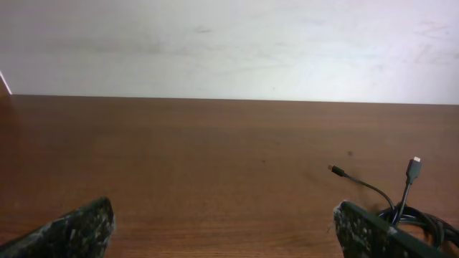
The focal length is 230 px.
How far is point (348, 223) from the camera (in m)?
0.088
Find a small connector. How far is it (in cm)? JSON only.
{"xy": [413, 169], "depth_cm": 30.0}
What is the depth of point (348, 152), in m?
0.431
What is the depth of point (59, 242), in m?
0.064
